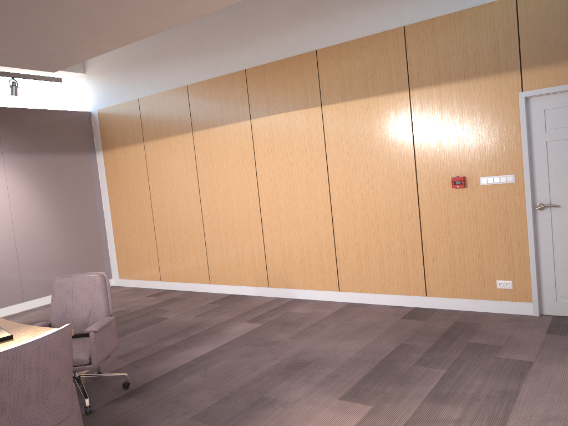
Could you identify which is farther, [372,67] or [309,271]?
[309,271]

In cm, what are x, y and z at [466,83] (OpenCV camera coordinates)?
(182, -129, 489)

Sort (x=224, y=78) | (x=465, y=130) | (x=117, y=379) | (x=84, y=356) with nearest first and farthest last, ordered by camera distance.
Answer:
(x=84, y=356), (x=117, y=379), (x=465, y=130), (x=224, y=78)

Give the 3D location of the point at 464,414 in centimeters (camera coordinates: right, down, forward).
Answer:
(113, 126, 308)

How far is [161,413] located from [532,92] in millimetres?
4209

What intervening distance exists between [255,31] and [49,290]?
5055 mm

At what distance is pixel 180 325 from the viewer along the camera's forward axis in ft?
18.7

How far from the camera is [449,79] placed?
4983 millimetres

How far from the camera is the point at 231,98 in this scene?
6629 mm

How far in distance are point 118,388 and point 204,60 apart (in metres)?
4.51

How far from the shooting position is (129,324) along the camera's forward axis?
5988 millimetres

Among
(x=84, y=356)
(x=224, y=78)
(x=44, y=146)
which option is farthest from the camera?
(x=44, y=146)

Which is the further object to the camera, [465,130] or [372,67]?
[372,67]

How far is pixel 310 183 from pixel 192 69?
251 cm

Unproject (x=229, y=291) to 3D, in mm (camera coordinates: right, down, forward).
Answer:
(-787, 1130, 7082)

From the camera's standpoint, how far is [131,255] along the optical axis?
325 inches

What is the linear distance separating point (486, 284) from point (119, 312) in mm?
4655

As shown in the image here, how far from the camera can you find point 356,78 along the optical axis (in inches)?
219

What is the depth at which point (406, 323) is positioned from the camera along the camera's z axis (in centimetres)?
497

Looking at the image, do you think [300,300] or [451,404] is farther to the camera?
[300,300]

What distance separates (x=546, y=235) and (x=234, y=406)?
330cm

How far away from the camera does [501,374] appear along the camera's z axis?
359 cm

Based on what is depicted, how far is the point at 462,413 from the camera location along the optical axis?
310cm
